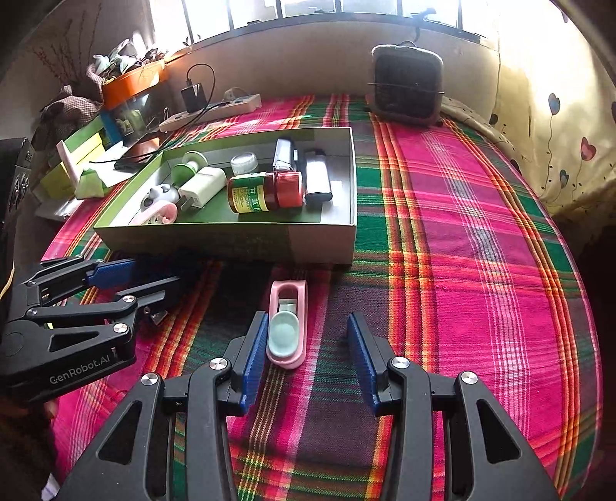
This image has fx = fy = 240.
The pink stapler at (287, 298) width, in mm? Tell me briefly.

Best guess: 18 millimeters.

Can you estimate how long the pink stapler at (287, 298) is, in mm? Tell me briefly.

About 45 millimeters.

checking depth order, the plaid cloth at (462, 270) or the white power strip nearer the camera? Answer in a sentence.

The plaid cloth is nearer.

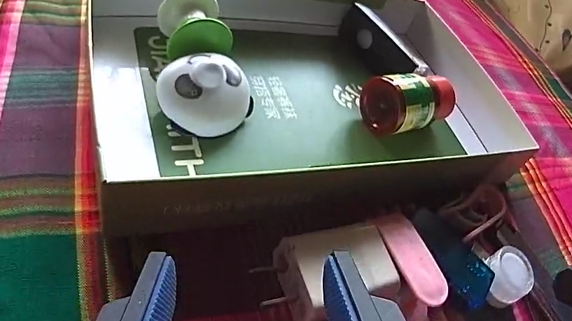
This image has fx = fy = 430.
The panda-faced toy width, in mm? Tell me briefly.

Best guess: 42 millimeters.

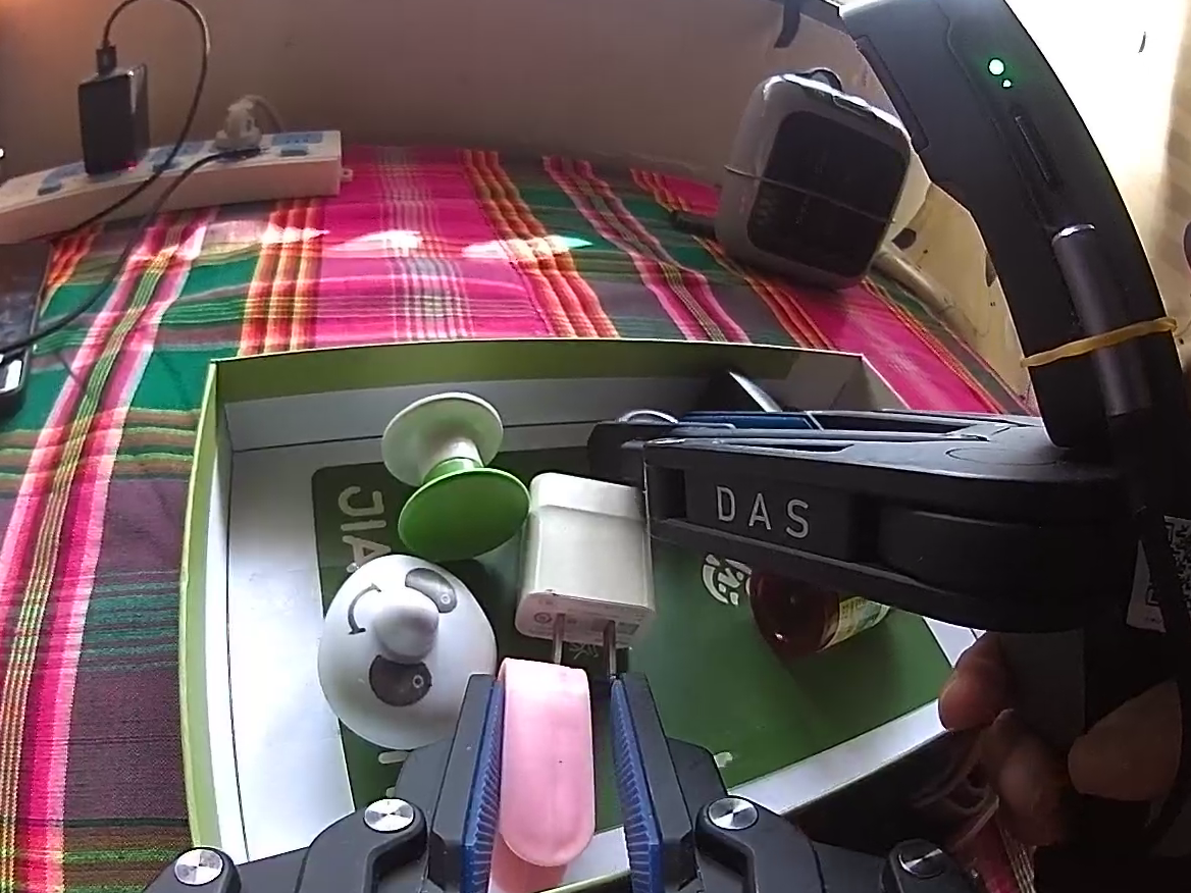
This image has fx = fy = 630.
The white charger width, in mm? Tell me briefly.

Best guess: 32 millimeters.

